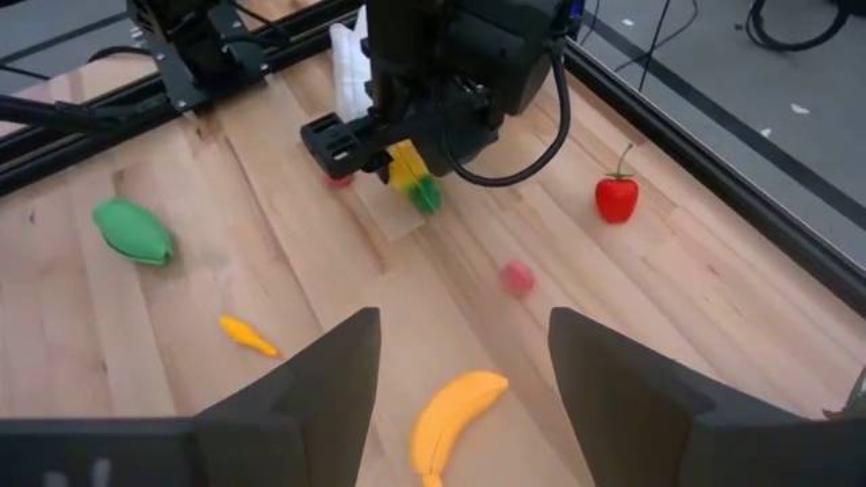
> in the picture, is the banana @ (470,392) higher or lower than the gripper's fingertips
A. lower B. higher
A
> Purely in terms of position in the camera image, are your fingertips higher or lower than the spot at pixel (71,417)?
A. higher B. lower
A
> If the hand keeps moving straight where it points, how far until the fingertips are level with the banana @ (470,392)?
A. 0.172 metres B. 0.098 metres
A
